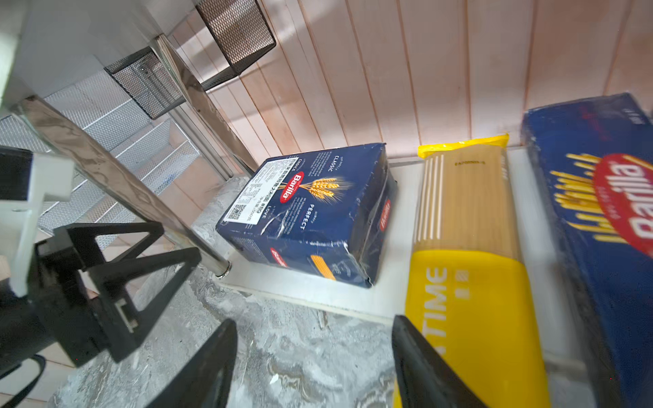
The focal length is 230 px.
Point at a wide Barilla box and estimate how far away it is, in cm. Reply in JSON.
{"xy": [304, 220], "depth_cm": 23.4}
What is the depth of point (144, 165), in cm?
61.9
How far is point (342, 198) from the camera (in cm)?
23.0
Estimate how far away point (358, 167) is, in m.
0.252
